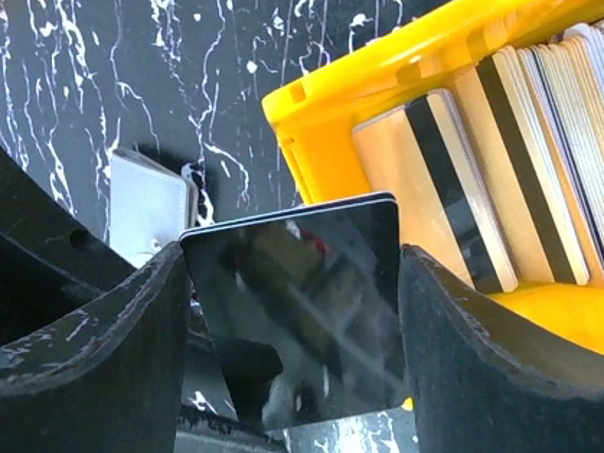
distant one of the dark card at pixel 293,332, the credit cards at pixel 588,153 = the credit cards
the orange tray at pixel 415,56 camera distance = 16.9cm
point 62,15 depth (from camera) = 39.4cm
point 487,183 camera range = 22.6cm
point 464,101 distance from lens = 22.0cm
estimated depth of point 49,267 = 15.8cm
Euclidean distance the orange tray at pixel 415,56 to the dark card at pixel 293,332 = 8.9cm
